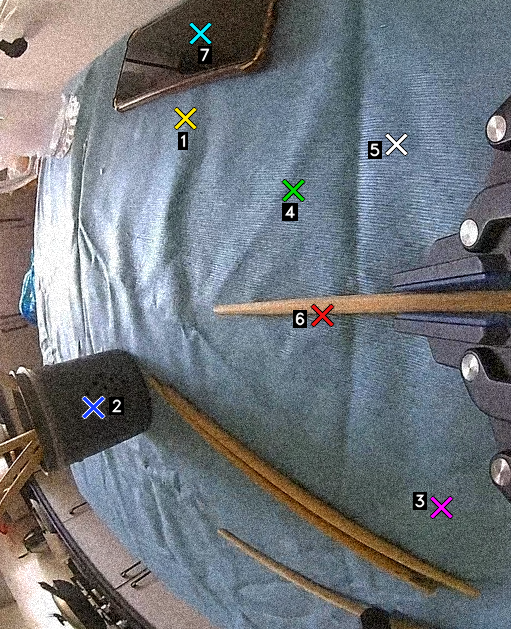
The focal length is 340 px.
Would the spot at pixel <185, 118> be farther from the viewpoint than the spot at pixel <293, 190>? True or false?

True.

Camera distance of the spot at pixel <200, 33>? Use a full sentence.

Seen from the camera, the spot at pixel <200, 33> lies at a depth of 158 millimetres.

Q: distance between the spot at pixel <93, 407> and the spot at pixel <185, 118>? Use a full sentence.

Measured point to point, the spot at pixel <93, 407> and the spot at pixel <185, 118> are 204 millimetres apart.

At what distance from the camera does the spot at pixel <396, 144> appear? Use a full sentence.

The scene depth at the spot at pixel <396, 144> is 112 millimetres.

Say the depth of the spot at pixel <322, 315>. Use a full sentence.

Seen from the camera, the spot at pixel <322, 315> lies at a depth of 148 millimetres.

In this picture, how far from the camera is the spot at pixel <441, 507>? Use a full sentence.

Along the camera's viewing axis, the spot at pixel <441, 507> is 123 millimetres out.

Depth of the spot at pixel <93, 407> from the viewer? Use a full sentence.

The spot at pixel <93, 407> sits 219 millimetres from the camera.

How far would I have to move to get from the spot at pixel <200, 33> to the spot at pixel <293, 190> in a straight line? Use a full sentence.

The 3D distance between the spot at pixel <200, 33> and the spot at pixel <293, 190> comes to 135 millimetres.

